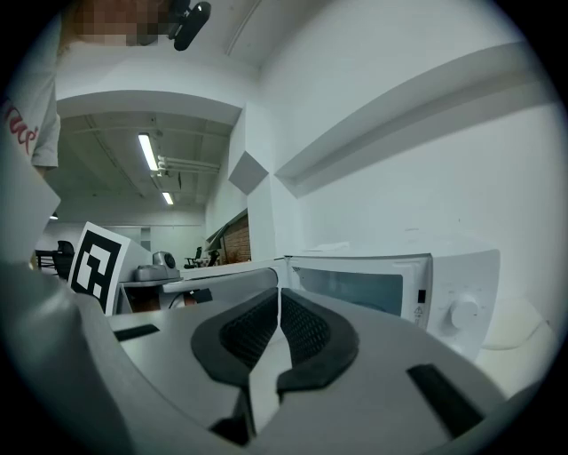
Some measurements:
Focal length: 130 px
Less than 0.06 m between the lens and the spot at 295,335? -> No
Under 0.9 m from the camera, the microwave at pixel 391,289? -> Yes
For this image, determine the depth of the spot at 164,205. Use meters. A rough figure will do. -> I'd estimate 4.5 m.
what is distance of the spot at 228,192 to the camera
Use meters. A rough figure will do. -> Roughly 1.9 m.
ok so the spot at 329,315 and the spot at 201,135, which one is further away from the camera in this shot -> The spot at 201,135 is the more distant one.
